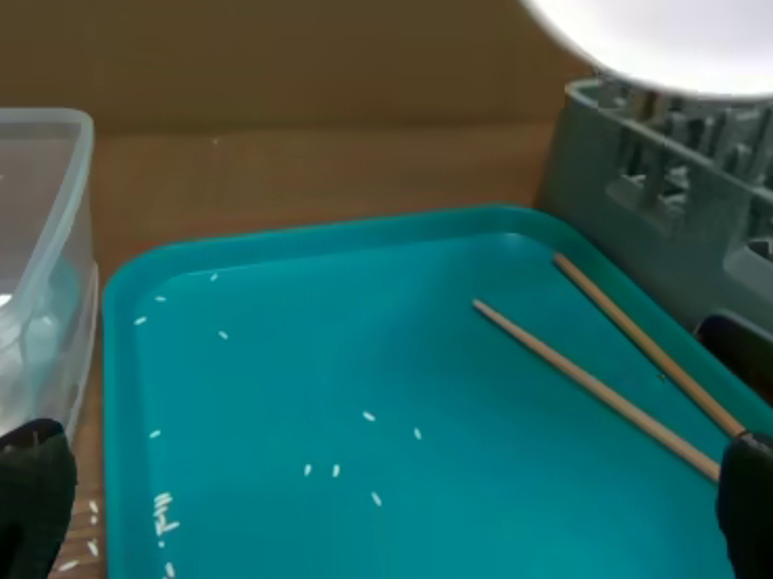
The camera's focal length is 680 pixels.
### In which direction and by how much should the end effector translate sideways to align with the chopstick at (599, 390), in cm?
right by 10.2 centimeters

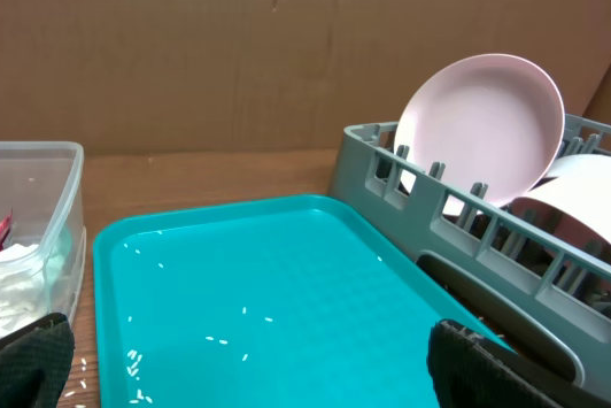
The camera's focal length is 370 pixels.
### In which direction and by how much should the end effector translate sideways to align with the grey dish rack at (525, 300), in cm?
right by 22.6 centimeters

